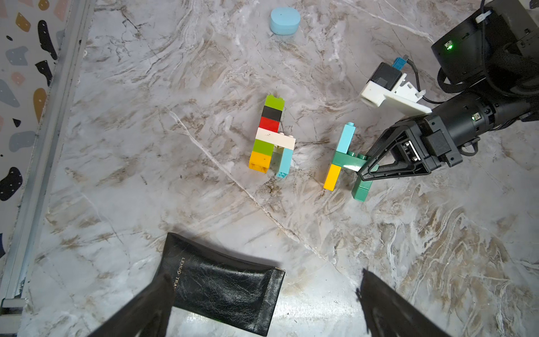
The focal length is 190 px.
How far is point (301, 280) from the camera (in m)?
0.300
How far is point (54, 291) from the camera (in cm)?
25.7
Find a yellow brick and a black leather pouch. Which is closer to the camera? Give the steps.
Yellow brick: pixel (334, 171), depth: about 30.0 cm
Black leather pouch: pixel (225, 288), depth: about 26.6 cm
Compare the depths: 26.6 < 30.0
Answer: black leather pouch
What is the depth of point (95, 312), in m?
0.258
